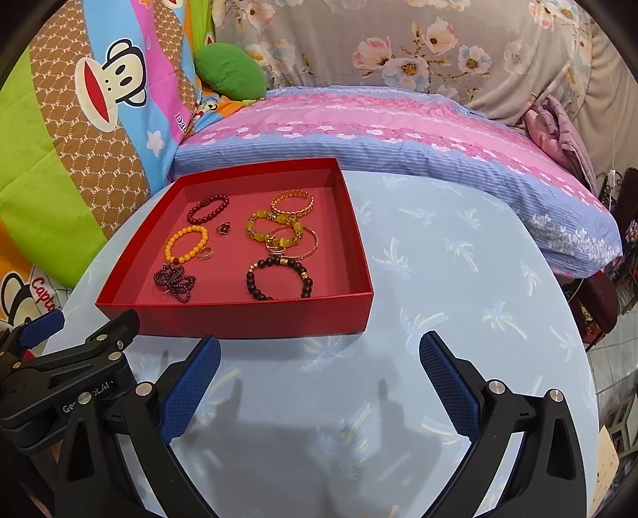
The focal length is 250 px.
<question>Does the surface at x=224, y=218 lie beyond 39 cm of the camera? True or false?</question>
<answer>False</answer>
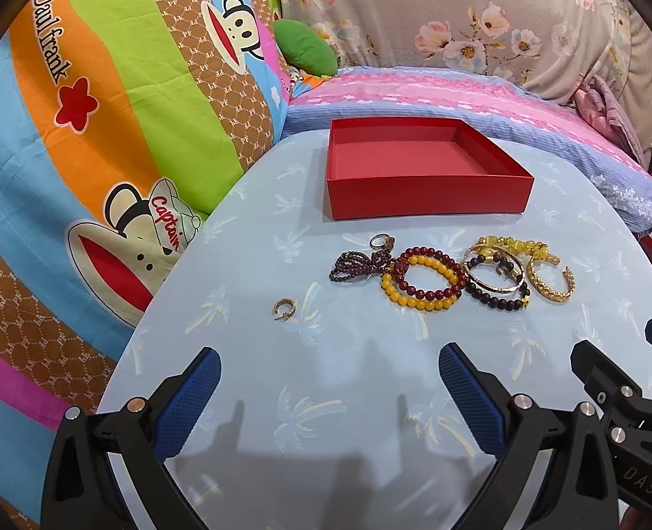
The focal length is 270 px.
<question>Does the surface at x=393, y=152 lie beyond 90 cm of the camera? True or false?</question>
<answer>False</answer>
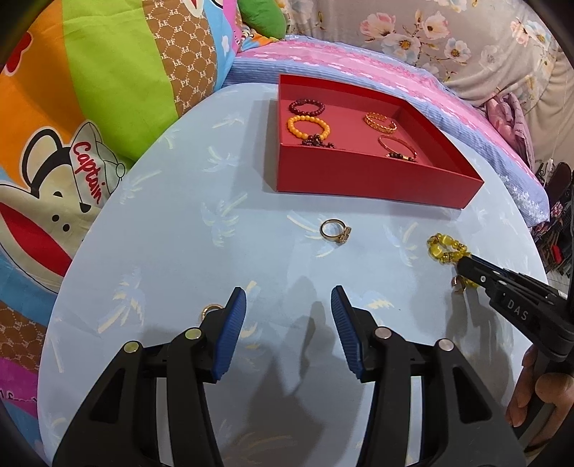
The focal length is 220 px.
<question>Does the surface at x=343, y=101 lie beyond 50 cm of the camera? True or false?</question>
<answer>False</answer>
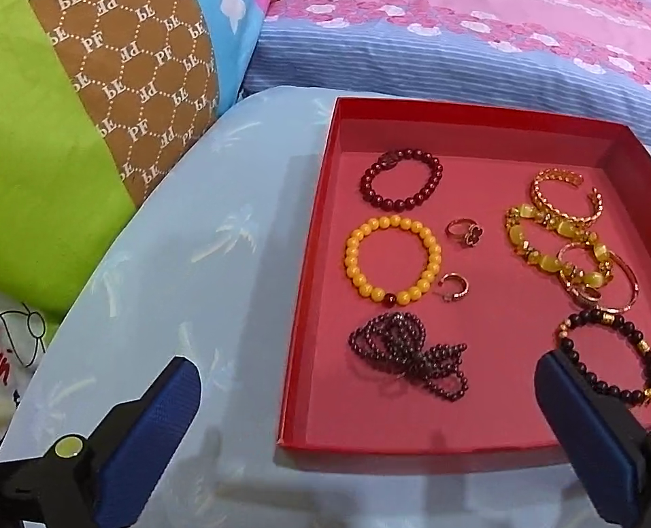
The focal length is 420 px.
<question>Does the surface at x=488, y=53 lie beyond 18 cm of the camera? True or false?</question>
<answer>True</answer>
